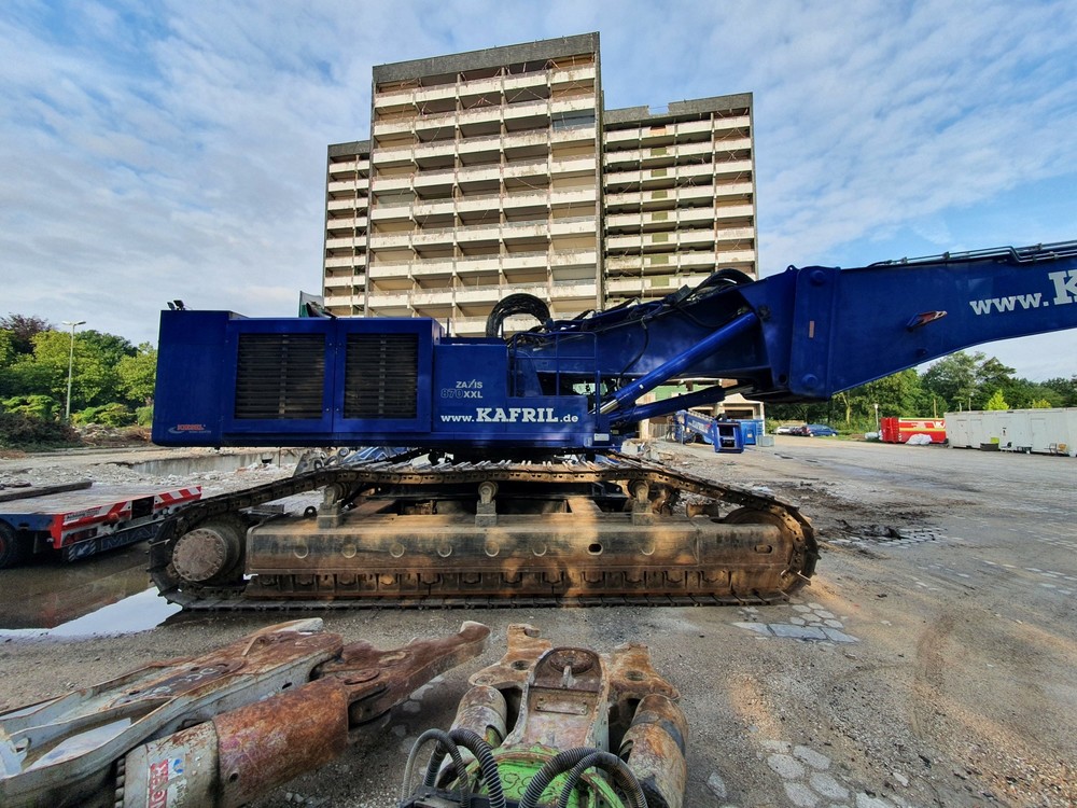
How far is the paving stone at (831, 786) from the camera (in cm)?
229.9
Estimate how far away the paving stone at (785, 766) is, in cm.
243.4
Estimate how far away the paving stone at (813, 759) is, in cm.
249.4
